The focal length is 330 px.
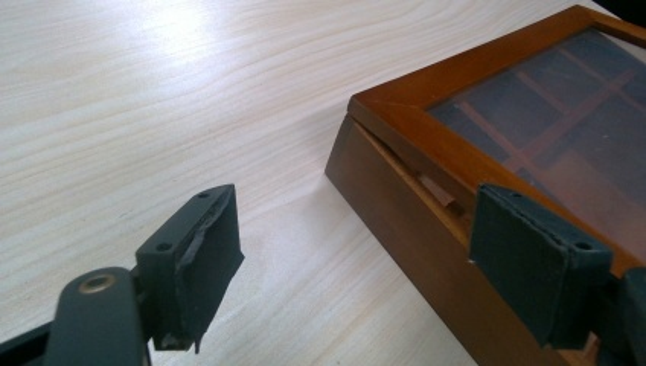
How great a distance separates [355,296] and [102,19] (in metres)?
0.255

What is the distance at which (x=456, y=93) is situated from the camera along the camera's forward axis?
0.180m

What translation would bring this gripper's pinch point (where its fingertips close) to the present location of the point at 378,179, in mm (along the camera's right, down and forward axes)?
(18, -9, 51)

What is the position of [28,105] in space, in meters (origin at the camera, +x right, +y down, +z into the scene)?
(-0.166, -0.044, 0.185)

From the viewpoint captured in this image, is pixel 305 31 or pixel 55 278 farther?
pixel 305 31

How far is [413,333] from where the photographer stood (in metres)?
0.163

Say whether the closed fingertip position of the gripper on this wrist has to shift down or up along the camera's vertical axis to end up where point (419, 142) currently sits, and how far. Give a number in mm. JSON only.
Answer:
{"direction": "up", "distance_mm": 24}

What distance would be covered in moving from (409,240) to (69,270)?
6.19 inches

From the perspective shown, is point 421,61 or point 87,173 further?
point 421,61

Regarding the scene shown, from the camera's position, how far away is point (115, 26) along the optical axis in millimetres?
232

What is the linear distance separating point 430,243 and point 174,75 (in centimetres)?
19.1

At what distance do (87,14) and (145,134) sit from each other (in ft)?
0.392

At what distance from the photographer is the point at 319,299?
0.162m

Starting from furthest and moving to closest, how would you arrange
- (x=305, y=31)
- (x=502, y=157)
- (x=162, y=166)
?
(x=305, y=31)
(x=162, y=166)
(x=502, y=157)

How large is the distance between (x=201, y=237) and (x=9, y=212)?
0.147 meters

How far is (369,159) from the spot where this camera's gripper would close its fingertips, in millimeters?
55

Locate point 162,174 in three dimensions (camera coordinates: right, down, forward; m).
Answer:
(-0.088, -0.005, 0.180)

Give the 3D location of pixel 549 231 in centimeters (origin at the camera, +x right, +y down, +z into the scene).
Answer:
(4.7, 1.0, 6.9)

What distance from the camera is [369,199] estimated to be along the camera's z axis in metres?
0.177

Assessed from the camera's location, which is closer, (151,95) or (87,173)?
(87,173)

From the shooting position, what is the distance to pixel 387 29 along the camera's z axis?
30.4 cm

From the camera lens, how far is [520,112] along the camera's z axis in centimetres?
18.4

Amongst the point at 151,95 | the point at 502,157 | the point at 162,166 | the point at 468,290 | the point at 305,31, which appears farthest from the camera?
the point at 305,31

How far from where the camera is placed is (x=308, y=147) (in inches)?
8.34

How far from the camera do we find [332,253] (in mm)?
177

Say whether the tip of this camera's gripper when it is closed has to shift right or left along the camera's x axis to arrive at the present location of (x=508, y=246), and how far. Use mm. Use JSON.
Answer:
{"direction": "right", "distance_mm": 35}

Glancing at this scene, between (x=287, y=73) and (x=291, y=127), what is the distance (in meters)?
0.051
